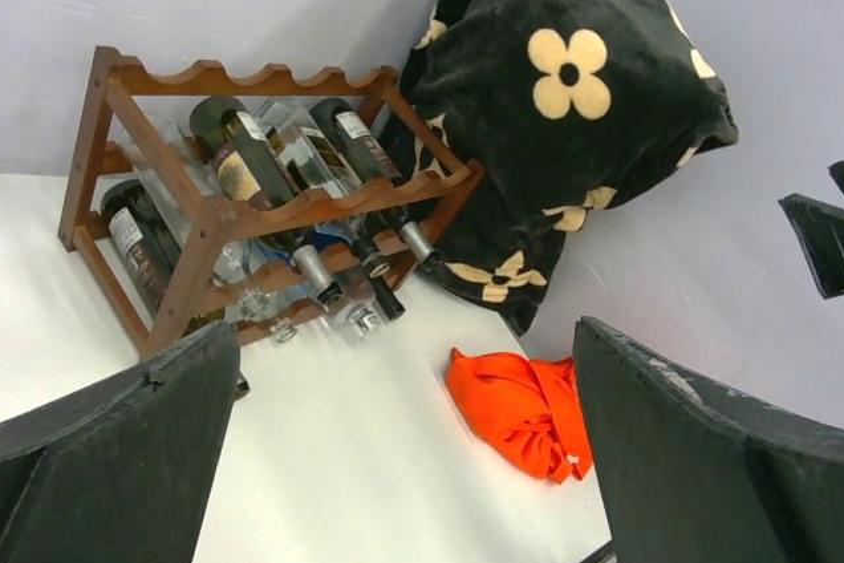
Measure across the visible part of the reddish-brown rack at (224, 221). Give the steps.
True size ~ 48.2 cm
Edge pixels: (60, 227), (398, 91)
Apparent size = sqrt((398 - 60)**2 + (227 - 91)**2) = 364 px
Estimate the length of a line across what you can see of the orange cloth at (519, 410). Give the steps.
True size ~ 14.8 cm
Edge pixels: (514, 463), (525, 359)
Apparent size = sqrt((525 - 514)**2 + (463 - 359)**2) = 105 px
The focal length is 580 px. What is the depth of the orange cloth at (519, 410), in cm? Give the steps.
Distance from the camera = focal length * true size / apparent size = 580 * 14.8 / 105 = 81.8 cm
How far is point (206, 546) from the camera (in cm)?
54.2
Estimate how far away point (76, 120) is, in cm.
71.9
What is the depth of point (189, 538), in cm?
11.4
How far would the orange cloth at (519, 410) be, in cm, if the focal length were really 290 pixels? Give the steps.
Distance from the camera = focal length * true size / apparent size = 290 * 14.8 / 105 = 40.9 cm
